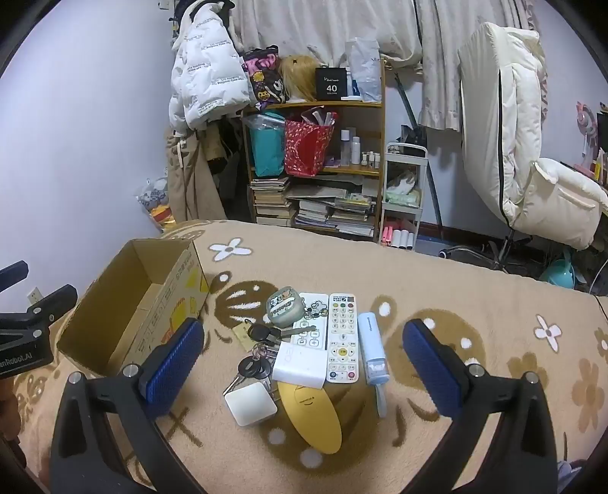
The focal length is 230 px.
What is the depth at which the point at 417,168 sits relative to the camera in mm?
1106

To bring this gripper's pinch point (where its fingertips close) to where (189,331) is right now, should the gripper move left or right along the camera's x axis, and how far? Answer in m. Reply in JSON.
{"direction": "left", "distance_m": 0.050}

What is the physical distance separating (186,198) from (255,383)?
3.839 feet

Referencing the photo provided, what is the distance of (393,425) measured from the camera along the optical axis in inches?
8.07

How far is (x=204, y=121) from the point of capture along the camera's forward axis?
79.2 centimetres

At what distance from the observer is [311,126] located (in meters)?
0.88

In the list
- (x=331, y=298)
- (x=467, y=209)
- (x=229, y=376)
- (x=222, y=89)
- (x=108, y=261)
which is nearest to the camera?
(x=229, y=376)

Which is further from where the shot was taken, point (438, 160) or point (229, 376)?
point (438, 160)

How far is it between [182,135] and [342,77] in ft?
2.69

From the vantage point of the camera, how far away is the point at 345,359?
11.04 inches

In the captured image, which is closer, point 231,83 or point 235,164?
point 231,83

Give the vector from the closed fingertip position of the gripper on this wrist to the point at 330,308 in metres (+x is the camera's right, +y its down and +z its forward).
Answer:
(0.040, 0.048, 0.218)

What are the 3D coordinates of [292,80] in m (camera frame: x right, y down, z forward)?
(-0.049, -0.825, 0.906)

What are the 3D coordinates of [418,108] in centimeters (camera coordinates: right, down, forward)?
(60.5, -75.5, 94.9)

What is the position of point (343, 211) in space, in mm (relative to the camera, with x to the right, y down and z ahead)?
(211, -216, 1194)

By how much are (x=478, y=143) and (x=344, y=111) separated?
27.58 inches

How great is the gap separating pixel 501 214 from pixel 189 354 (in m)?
0.84

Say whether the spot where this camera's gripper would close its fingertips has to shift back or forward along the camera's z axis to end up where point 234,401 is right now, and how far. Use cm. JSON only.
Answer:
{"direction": "forward", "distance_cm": 9.4}

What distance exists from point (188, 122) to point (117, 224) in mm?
734

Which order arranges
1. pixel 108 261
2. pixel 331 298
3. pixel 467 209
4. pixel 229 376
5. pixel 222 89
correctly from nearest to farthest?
pixel 229 376, pixel 331 298, pixel 222 89, pixel 108 261, pixel 467 209

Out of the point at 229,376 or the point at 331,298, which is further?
the point at 331,298

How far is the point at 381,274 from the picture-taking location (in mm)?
430

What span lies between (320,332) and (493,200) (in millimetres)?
699

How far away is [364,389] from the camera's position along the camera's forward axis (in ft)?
0.83

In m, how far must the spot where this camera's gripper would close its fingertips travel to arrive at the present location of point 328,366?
0.19

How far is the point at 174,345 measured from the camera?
7.8cm

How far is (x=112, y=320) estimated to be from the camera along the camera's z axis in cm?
28.3
